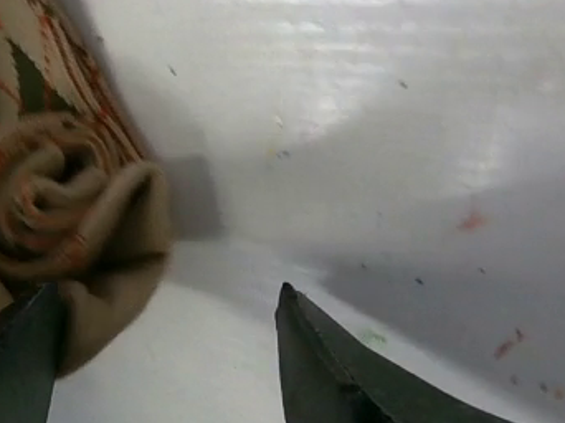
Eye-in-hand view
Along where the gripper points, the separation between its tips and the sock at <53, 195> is 1.2 inches.
